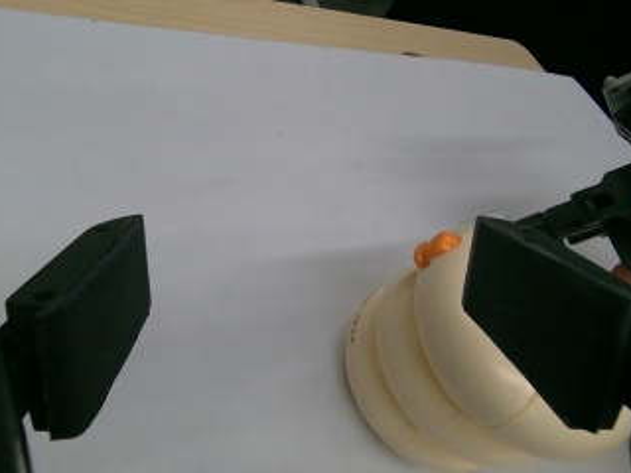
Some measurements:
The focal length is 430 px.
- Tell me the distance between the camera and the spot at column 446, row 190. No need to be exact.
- 364 millimeters
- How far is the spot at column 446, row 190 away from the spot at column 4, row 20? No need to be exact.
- 347 millimeters
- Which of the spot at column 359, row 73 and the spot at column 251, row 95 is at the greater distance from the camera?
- The spot at column 359, row 73
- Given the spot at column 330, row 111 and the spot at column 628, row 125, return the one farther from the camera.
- The spot at column 330, row 111
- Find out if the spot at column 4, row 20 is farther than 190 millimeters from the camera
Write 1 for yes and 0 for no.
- 1
